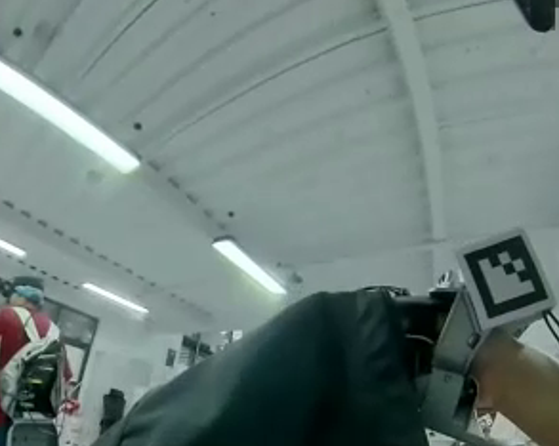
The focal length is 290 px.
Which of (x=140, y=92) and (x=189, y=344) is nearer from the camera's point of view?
(x=140, y=92)

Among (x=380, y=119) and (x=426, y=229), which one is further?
(x=426, y=229)

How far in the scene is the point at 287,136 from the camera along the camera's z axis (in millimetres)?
2152

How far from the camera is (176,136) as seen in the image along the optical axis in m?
2.073

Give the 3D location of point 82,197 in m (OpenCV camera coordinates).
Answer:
(-1.987, -0.375, 2.612)

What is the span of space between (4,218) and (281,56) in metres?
3.429

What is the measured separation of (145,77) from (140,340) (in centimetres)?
449.7

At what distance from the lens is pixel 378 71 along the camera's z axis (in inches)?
68.28

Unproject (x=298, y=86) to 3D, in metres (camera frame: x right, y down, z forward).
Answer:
(0.139, -0.841, 1.845)

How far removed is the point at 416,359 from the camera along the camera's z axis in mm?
219

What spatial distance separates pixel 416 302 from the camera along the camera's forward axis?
0.756ft

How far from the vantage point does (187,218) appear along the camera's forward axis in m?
2.578

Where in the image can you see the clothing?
(332,387)

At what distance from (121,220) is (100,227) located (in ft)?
1.311

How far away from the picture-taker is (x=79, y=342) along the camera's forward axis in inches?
165.15

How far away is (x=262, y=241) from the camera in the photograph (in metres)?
3.252

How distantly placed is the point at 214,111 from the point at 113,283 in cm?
329.9

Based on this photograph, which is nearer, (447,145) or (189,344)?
(447,145)
